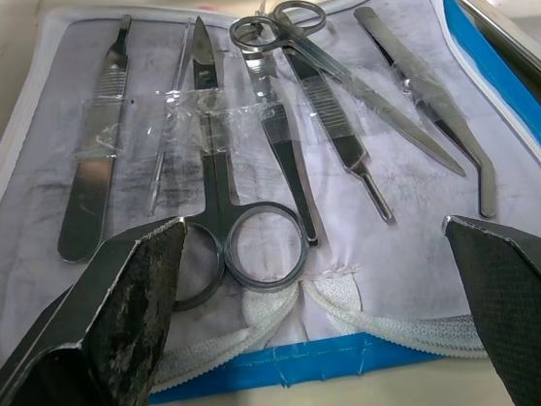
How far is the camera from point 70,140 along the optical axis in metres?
0.127

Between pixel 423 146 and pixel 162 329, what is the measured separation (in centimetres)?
9.4

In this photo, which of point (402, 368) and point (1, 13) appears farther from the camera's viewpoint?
point (1, 13)

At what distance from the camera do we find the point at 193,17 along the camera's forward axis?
0.582 feet

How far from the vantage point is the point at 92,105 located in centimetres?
13.9

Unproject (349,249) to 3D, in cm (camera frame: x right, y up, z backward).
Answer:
(2.1, -1.2, -10.1)

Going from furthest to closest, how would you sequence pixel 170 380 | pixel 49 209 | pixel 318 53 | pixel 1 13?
pixel 1 13, pixel 318 53, pixel 49 209, pixel 170 380

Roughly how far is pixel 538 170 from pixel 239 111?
0.099m

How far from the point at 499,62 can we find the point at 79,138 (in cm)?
15.9

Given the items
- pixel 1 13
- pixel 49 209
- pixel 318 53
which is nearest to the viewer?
pixel 49 209

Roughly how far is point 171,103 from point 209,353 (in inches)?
3.61

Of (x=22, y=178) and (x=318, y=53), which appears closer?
(x=22, y=178)

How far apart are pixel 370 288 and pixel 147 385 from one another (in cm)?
5.4

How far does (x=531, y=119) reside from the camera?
0.129 metres

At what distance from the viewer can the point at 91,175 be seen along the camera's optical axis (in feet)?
0.385

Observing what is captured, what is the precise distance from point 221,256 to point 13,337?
0.050 meters

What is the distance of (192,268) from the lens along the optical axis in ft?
0.325

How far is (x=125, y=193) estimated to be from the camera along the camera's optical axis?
0.374 feet

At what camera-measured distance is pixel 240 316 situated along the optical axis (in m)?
0.092

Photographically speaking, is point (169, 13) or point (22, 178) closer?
point (22, 178)

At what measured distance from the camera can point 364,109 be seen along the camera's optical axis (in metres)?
0.134

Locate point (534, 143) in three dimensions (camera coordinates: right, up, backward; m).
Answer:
(0.088, 0.020, -0.123)

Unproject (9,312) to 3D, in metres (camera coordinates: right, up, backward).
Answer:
(-0.062, -0.026, -0.091)
